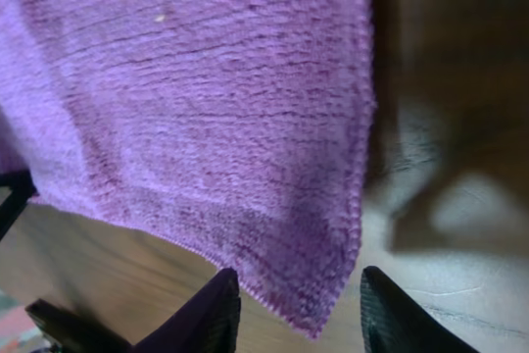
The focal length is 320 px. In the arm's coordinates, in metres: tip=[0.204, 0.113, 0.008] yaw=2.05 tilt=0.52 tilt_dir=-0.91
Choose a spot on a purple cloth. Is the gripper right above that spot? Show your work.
Purple cloth: pixel (179, 112)
Spot straight below the gripper: (309, 271)
Error right in the picture ≈ -0.059 m
Error up in the picture ≈ 0.041 m
Picture right, in the arm's axes = (cos(yaw), sin(yaw)) = (cos(2.05), sin(2.05)) = (-0.461, 0.887)
Picture up, in the arm's axes = (-sin(yaw), cos(yaw)) = (-0.887, -0.461)
Move = error right × picture right + error up × picture up = -0.059 × (-0.461, 0.887) + 0.041 × (-0.887, -0.461) = (-0.009, -0.071) m
New position = tip + move = (0.204, 0.113) + (-0.009, -0.071) = (0.195, 0.042) m
Distance to move = √((-0.009)² + (-0.071)²) = 0.072 m
Lined up (within 0.02 m)? 0.072 ≥ 0.02, so no
